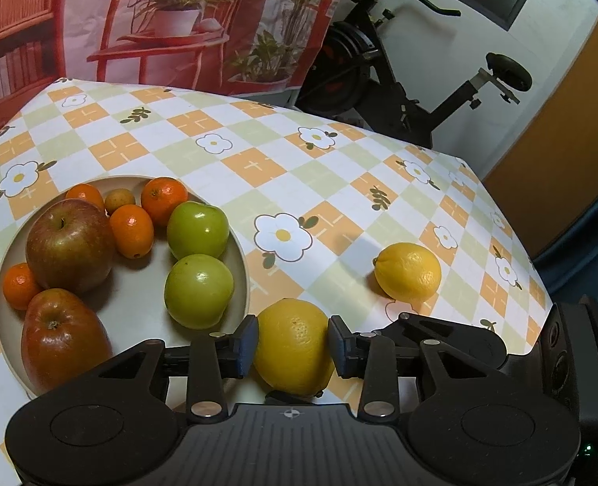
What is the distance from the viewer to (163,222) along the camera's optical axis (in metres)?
0.206

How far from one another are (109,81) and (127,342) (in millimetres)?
745

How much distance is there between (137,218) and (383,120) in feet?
4.163

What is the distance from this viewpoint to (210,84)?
0.860m

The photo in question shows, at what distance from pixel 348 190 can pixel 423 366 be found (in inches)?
11.26

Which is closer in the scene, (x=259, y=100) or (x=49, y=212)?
(x=49, y=212)

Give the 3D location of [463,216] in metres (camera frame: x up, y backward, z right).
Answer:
(0.046, -0.426, 0.269)

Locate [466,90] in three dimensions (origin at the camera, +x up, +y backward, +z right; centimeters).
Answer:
(60.6, -90.4, 66.0)

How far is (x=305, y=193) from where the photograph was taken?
1.050 feet

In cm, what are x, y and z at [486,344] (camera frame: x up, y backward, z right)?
(-6.8, -16.2, 12.9)

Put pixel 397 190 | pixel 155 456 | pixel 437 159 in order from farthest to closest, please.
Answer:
pixel 437 159 > pixel 397 190 > pixel 155 456

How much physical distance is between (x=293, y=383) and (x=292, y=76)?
128.6 cm

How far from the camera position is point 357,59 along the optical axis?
1.091 meters

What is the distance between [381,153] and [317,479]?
0.471 m

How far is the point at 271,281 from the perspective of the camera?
238mm

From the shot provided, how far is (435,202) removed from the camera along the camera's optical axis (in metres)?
0.415

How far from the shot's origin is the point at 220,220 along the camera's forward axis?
0.201 metres

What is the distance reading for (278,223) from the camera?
11.01 inches

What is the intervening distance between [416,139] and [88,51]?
4.026 ft

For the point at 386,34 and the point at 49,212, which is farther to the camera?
the point at 386,34

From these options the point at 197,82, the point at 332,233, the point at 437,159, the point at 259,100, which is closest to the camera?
the point at 332,233

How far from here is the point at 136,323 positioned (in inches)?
6.81
